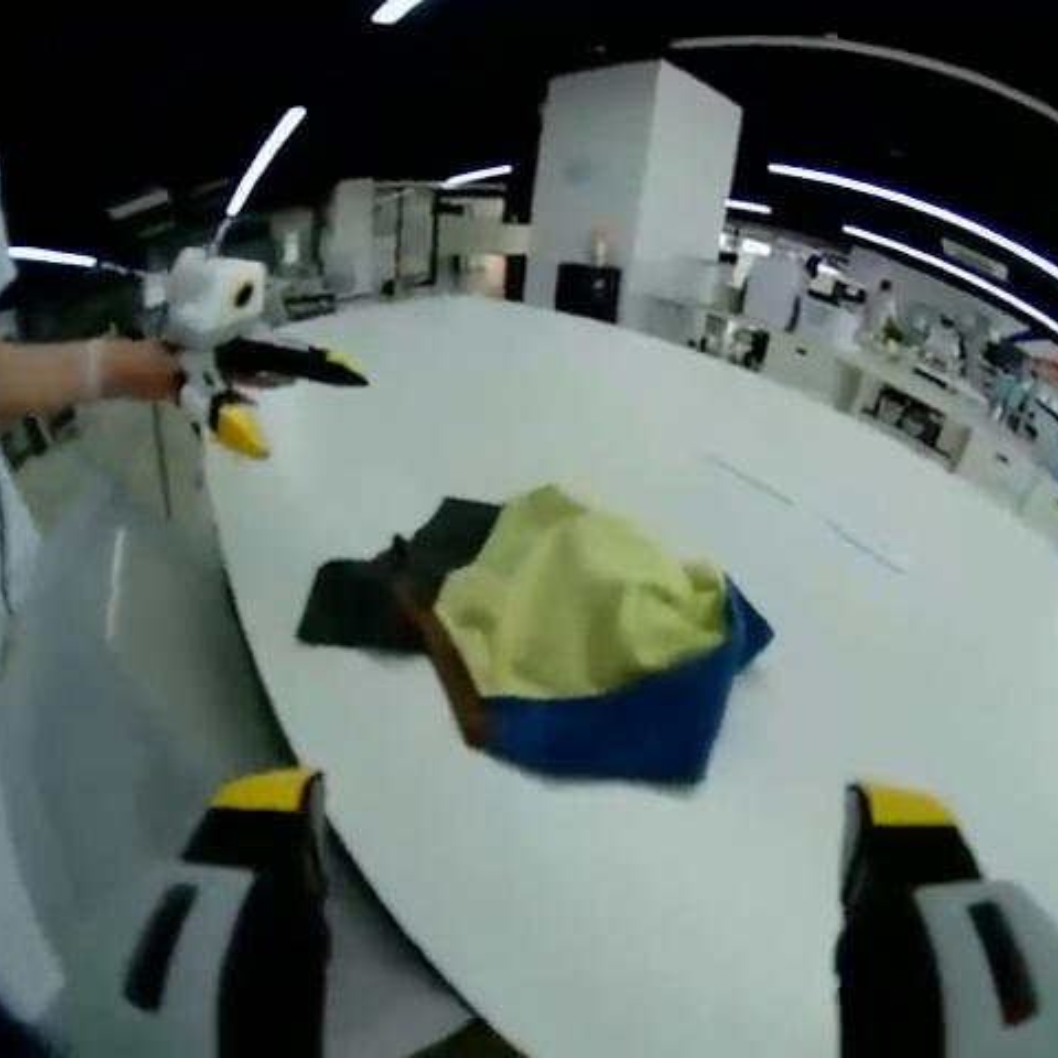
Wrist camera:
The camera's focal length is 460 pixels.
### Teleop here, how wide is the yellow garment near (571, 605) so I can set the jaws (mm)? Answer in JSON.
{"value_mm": 161}

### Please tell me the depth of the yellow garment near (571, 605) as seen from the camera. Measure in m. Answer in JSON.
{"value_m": 0.298}

